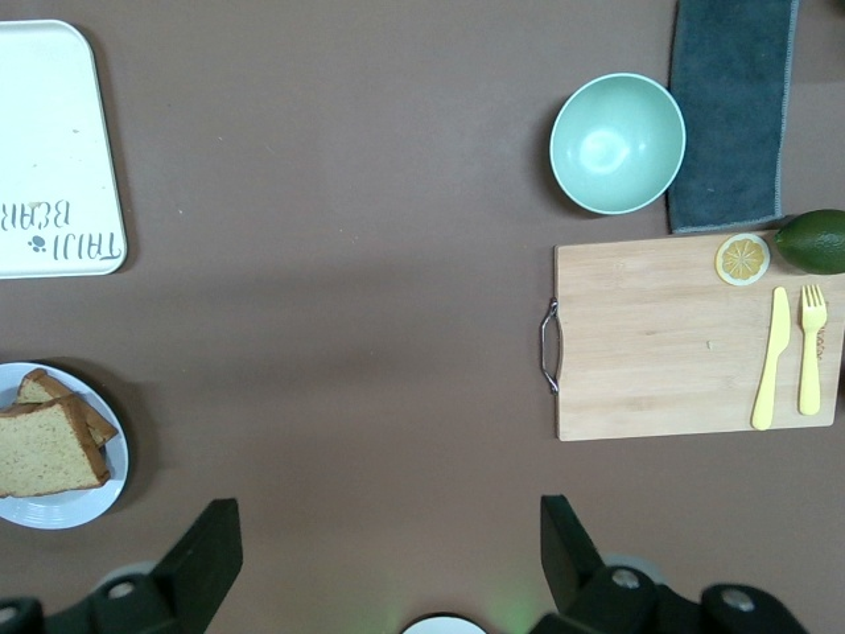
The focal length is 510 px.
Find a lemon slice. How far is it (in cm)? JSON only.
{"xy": [743, 256], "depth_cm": 56.1}
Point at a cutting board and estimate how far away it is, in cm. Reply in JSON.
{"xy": [664, 342], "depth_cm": 58.8}
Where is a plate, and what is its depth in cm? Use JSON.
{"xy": [69, 509], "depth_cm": 64.0}
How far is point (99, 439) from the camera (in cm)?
59.2
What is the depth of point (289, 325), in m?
0.604
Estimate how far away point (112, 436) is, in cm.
60.1
